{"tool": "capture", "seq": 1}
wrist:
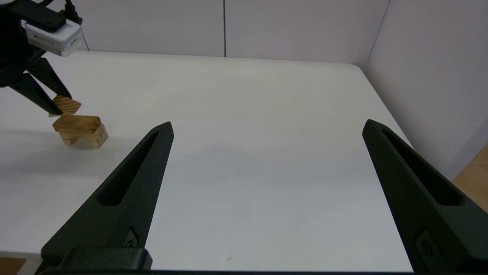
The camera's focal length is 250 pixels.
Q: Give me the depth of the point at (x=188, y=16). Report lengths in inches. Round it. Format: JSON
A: {"answer_in": 24}
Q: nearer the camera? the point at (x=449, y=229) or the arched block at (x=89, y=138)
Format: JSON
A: {"answer": "point at (x=449, y=229)"}
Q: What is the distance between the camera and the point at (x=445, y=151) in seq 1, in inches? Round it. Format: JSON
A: {"answer_in": 15}
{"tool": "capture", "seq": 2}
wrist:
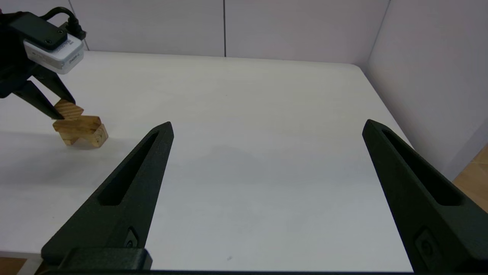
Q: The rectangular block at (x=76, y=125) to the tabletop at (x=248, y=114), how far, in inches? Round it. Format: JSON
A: {"answer_in": 11}
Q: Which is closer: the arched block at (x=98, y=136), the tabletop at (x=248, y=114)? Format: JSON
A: {"answer": "arched block"}
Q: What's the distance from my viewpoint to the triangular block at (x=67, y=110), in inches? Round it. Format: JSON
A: {"answer_in": 14}
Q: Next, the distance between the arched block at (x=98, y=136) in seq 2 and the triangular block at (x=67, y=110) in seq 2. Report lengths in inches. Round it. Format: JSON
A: {"answer_in": 2}
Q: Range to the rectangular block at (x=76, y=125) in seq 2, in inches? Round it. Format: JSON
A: {"answer_in": 14}
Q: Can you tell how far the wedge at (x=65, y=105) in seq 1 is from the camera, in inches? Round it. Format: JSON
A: {"answer_in": 14}
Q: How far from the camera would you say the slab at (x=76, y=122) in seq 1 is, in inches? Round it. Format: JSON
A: {"answer_in": 15}
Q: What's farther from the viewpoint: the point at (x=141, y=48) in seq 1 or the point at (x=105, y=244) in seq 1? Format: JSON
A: {"answer": "point at (x=141, y=48) in seq 1"}
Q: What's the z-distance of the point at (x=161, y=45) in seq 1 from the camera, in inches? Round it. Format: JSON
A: {"answer_in": 27}
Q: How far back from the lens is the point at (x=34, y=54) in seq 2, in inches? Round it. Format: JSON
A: {"answer_in": 11}
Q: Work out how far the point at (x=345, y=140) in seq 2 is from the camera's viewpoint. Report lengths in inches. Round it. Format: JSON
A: {"answer_in": 16}
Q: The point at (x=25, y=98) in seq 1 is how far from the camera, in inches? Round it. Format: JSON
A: {"answer_in": 20}
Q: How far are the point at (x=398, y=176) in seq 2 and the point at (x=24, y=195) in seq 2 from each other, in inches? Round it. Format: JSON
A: {"answer_in": 16}
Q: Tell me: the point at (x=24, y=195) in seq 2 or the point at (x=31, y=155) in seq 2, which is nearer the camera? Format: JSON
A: {"answer": "point at (x=24, y=195) in seq 2"}
